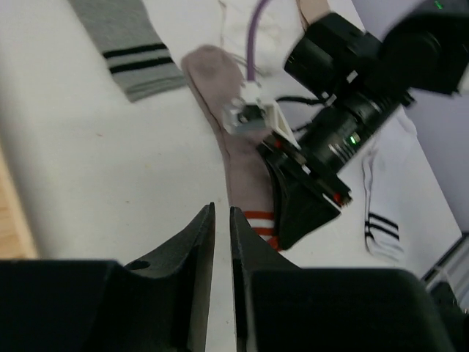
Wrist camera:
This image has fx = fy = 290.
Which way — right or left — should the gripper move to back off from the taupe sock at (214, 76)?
right
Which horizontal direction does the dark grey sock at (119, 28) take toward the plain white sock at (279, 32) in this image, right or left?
right
